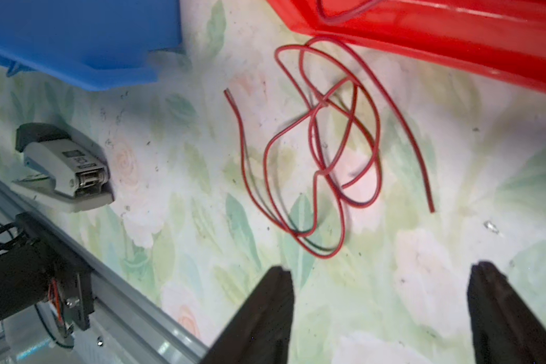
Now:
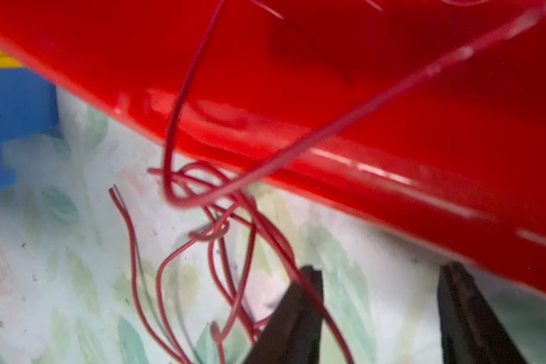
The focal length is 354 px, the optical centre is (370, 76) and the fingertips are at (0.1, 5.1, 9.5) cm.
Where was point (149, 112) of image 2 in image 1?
out of view
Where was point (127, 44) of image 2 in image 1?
out of view
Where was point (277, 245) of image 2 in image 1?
[361, 125]
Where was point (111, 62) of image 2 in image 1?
out of view
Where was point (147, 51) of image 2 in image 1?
out of view
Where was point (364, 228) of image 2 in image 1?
[435, 105]
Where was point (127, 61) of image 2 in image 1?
out of view
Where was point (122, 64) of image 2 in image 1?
out of view
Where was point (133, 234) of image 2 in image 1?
[242, 126]
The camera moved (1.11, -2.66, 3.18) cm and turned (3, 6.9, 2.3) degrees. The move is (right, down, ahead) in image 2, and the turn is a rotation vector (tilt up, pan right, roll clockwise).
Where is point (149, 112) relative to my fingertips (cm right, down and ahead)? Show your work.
In image 1: out of view, so can't triangulate
Depth ≈ 8.1 cm
Right of the camera = (x − centre x) × depth ÷ focal length = (149 − 370) × 8.1 ÷ 354 = -5.1 cm
Down from the camera = (y − centre y) × depth ÷ focal length = (112 − 76) × 8.1 ÷ 354 = 0.8 cm
Offset = (right, down, depth) − fingertips = (-5.1, 0.8, 8.1) − (0.1, 5.1, 9.5) = (-5.2, -4.3, -1.4) cm
Would closing now pinch that exact spot? no
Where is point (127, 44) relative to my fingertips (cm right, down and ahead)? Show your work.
In image 1: out of view, so can't triangulate
Depth ≈ 7.8 cm
Right of the camera = (x − centre x) × depth ÷ focal length = (127 − 370) × 7.8 ÷ 354 = -5.4 cm
Down from the camera = (y − centre y) × depth ÷ focal length = (44 − 76) × 7.8 ÷ 354 = -0.7 cm
Offset = (right, down, depth) − fingertips = (-5.4, -0.7, 7.8) − (0.1, 5.1, 9.5) = (-5.5, -5.8, -1.7) cm
Would closing now pinch that exact spot? no
